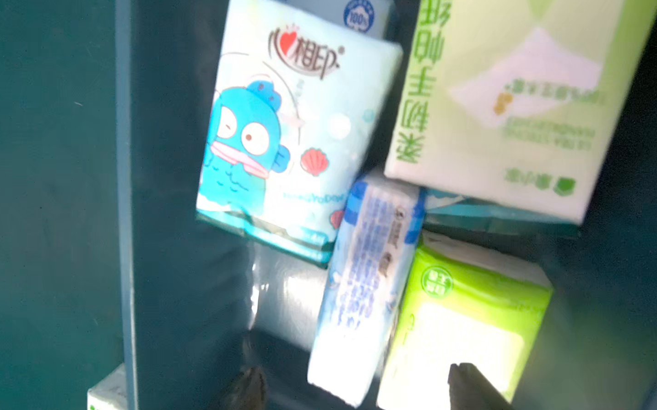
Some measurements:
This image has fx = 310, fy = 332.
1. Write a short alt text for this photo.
Several small tissue packets lie in a dark blue-green bin beneath a gripper.
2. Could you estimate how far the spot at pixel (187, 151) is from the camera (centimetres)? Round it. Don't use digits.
eleven centimetres
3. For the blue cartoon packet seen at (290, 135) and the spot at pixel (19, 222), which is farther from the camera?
the spot at pixel (19, 222)
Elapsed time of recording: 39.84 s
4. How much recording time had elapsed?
The elapsed recording time was 39.84 s.
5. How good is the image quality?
The photo is rather soft and hazy, with bright areas washed out on some of the packets.
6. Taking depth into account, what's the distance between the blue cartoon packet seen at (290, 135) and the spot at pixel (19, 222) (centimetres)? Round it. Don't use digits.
twenty-five centimetres
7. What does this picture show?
It shows a view down into a dark bin holding several packets with Chinese writing, in white, blue and green, with dark gripper tips at the bottom edge.
